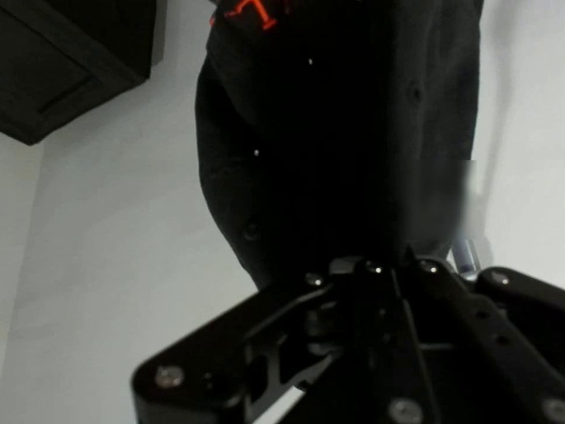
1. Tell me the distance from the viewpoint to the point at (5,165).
Approximately 1.38 metres.
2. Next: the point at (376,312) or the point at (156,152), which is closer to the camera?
The point at (376,312).
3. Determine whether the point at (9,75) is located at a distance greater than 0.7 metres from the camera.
Yes.
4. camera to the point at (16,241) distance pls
Approximately 1.35 metres.
